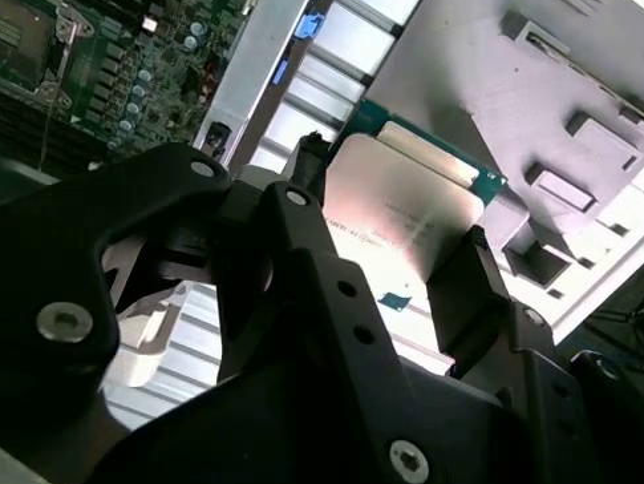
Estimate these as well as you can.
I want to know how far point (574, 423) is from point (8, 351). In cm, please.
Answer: 8.6 cm
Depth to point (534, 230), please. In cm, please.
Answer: 41.1 cm.
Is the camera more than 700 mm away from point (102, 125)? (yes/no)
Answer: no
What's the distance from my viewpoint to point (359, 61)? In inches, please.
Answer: That's 14.4 in.
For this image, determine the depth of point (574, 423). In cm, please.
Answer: Depth: 8.9 cm.
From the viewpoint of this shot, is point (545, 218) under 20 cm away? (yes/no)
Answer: no
